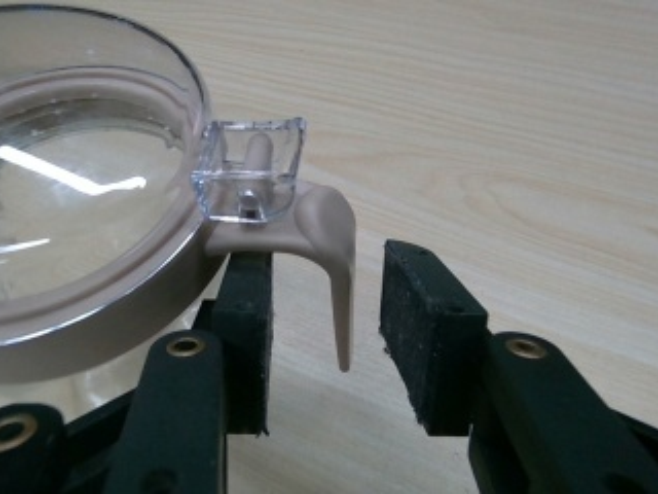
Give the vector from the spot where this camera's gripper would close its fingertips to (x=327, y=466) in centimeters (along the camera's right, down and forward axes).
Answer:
(0.1, 6.5, 3.2)

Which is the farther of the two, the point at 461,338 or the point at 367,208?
the point at 367,208

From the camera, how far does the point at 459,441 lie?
15.2 centimetres

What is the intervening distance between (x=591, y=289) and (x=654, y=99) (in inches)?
6.02

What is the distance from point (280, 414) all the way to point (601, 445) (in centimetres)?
11.6

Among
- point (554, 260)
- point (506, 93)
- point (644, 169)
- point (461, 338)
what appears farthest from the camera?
point (506, 93)

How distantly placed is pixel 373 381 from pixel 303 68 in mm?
202

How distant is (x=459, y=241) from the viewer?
0.20 m

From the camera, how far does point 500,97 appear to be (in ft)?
0.88

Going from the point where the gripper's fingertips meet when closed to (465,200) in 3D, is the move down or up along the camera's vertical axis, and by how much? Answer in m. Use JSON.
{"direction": "up", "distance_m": 0.028}

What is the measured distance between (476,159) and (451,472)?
0.497 feet

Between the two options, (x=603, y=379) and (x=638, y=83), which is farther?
(x=638, y=83)

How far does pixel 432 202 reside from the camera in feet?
0.71

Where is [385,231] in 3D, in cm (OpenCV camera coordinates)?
(2.5, -0.7, 20.5)

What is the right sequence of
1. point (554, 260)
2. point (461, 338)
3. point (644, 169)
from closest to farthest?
point (461, 338), point (554, 260), point (644, 169)

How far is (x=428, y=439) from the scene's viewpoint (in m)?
0.15

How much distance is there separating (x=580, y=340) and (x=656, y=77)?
0.667 feet

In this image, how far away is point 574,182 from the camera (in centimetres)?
22.9

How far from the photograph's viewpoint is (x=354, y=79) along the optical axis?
277mm

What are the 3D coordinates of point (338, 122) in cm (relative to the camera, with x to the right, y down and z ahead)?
(0.5, -6.9, 25.0)

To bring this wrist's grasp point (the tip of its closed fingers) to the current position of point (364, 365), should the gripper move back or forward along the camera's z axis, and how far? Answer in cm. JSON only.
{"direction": "forward", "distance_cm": 5.4}

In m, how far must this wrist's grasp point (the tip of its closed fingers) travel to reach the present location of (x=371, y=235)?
0.09

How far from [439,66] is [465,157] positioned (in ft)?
0.28

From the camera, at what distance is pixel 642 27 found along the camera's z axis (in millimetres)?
323

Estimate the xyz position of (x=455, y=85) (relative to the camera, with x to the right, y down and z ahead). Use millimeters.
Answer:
(75, -97, 275)

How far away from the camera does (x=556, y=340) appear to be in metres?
0.18

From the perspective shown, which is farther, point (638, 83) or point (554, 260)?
point (638, 83)
